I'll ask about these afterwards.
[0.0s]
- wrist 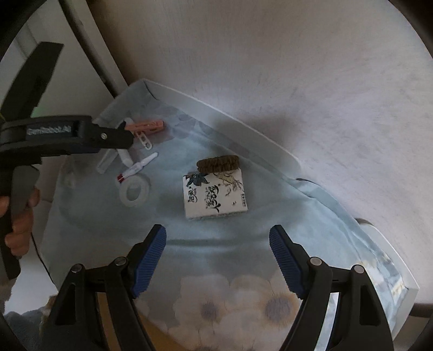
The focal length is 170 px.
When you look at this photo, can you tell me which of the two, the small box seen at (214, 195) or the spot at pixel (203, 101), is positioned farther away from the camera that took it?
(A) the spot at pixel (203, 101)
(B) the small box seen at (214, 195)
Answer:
(A)
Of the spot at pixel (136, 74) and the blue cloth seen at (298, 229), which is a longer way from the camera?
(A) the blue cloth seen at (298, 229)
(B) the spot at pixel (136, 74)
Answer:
(B)
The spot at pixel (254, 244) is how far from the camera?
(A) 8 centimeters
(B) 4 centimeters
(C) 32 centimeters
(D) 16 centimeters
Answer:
(D)
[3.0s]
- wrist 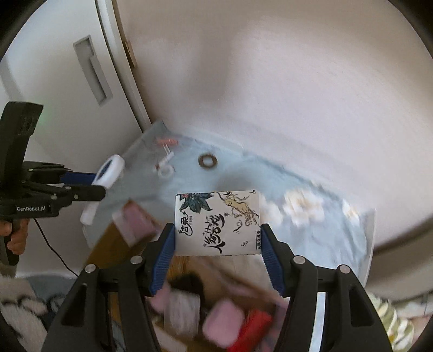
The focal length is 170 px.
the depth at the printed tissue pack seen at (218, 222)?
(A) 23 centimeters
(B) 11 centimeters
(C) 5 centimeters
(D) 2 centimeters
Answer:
(B)
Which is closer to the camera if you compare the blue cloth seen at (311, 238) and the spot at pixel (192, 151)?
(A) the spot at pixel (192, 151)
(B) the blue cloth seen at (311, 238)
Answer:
(B)
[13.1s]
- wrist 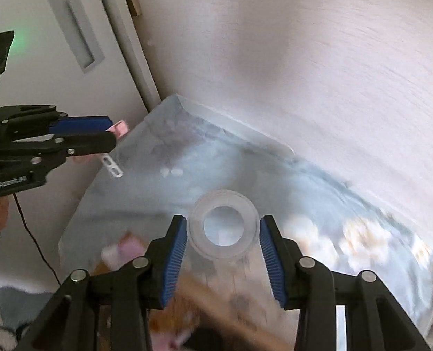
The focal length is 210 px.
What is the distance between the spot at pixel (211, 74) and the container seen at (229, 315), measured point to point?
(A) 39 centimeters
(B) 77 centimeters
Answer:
(A)
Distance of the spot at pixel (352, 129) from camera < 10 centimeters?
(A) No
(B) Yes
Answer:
(A)
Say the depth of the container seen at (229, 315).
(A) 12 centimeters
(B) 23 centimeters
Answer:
(B)
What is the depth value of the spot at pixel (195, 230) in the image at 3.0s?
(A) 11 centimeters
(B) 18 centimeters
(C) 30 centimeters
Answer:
(A)
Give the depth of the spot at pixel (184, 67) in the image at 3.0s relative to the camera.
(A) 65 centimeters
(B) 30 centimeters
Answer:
(B)
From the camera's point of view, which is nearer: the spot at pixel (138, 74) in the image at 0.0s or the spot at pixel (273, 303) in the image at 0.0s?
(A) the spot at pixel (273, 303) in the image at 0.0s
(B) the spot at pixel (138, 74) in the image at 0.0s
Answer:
(A)
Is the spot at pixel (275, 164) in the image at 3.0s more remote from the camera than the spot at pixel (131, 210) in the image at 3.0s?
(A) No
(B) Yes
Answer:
(B)
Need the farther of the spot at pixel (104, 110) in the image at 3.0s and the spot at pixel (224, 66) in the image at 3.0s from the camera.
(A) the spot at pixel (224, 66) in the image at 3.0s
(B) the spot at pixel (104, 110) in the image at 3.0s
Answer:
(B)
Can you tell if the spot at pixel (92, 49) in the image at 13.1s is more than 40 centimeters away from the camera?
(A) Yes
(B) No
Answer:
(B)
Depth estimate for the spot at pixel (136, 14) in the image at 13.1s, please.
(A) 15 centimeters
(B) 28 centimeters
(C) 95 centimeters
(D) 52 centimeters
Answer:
(B)
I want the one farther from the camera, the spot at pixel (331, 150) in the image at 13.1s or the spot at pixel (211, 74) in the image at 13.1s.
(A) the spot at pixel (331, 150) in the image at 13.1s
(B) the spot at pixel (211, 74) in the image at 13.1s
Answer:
(B)
